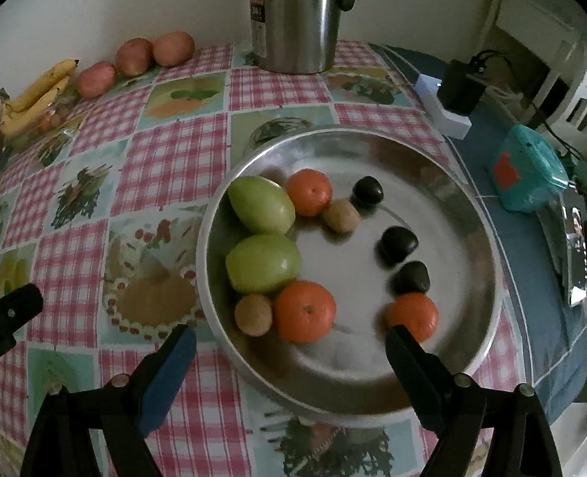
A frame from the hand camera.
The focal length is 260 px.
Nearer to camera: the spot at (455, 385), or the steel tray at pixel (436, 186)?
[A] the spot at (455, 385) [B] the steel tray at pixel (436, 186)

[A]

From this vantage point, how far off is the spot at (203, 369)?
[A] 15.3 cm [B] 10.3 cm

[A]

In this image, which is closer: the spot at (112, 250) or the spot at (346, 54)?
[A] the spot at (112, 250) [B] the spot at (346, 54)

[A]

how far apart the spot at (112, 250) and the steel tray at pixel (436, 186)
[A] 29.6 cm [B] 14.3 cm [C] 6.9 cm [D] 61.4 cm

[A]

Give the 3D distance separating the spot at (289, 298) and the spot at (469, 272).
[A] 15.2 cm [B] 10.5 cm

[A]

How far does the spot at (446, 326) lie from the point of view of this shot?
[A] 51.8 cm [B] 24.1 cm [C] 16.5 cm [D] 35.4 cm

[C]

